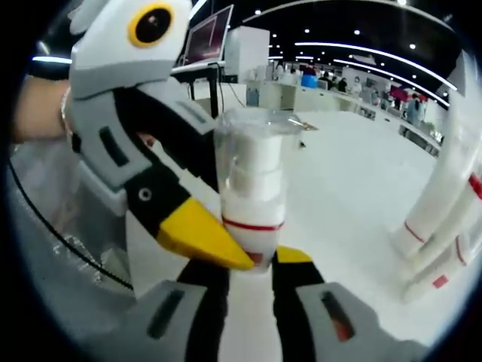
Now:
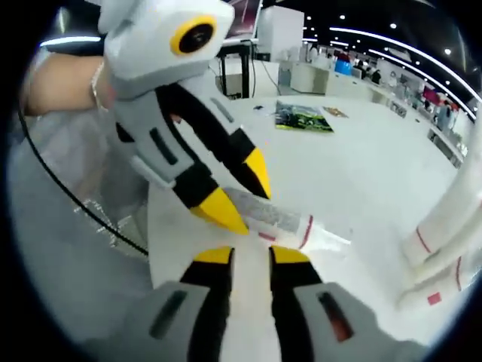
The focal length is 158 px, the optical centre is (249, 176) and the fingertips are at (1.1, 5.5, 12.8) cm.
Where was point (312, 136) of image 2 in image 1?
[285, 152]
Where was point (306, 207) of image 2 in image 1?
[288, 217]
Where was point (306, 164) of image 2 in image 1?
[283, 179]
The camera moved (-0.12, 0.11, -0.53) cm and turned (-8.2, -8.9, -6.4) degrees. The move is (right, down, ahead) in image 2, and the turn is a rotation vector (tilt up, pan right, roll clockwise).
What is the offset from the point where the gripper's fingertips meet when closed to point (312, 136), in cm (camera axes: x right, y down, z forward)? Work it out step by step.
In image 1: (285, 152)
Lens distortion: small
Without the rotation = (285, 152) rotated by (8.2, 8.9, 6.4) degrees = (318, 132)
Disparity in x = 318 − 312 = 6 px, too small to triangulate
Depth by eye ≈ 26.8 cm
Right of the camera ≈ 11.7 cm
Down from the camera ≈ -7.4 cm
From the fingertips = (right, down, depth) − fingertips = (11.7, -7.4, 26.8) − (1.1, 5.5, 12.8) = (10.6, -12.9, 14.0) cm
Between the fingers? no
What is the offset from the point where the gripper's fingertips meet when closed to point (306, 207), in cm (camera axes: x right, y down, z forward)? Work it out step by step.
In image 1: (288, 217)
Lens distortion: small
Without the rotation = (288, 217) rotated by (8.2, 8.9, 6.4) degrees = (310, 201)
Disparity in y = 201 − 207 = -6 px, too small to triangulate
Depth by eye ≈ 16.2 cm
Right of the camera ≈ 6.2 cm
Down from the camera ≈ 3.3 cm
From the fingertips = (right, down, depth) − fingertips = (6.2, 3.3, 16.2) − (1.1, 5.5, 12.8) = (5.1, -2.2, 3.4) cm
Between the fingers? no
